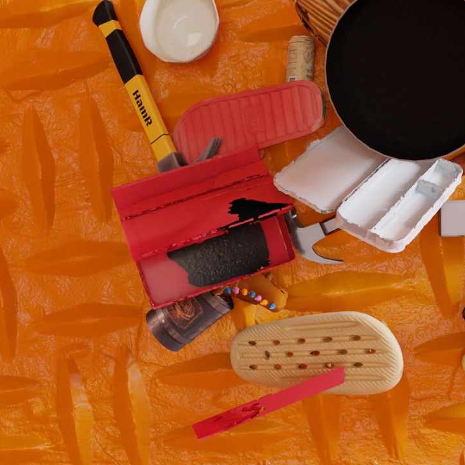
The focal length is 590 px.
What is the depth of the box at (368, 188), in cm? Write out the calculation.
Edge pixels: (304, 150), (434, 215)
Physical span across the line of sight ~ 18.7 cm
Apparent span = sqrt((434 - 304)**2 + (215 - 150)**2) = 145 px
Depth = focal length * physical span / apparent span = 590 * 18.7 / 145 = 76.1 cm
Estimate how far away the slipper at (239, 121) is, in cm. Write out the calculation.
Edge pixels: (172, 136), (325, 104)
Physical span across the line of sight ~ 22.7 cm
Apparent span = sqrt((325 - 172)**2 + (136 - 104)**2) = 156 px
Depth = focal length * physical span / apparent span = 590 * 22.7 / 156 = 85.9 cm
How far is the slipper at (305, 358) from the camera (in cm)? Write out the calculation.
Edge pixels: (229, 352), (401, 352)
Physical span across the line of sight ~ 24.7 cm
Apparent span = 401 - 229 = 172 px
Depth = focal length * physical span / apparent span = 590 * 24.7 / 172 = 84.7 cm
